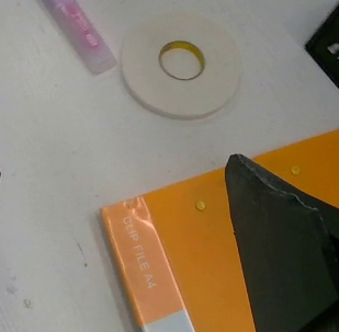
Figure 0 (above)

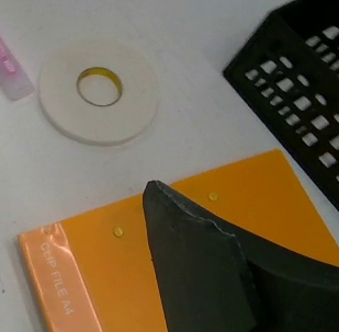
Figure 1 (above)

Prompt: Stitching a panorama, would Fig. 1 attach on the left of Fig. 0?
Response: No

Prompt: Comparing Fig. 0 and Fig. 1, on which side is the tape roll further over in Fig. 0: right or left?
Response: Right

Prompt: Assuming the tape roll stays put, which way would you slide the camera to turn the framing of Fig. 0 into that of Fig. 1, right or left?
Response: Right

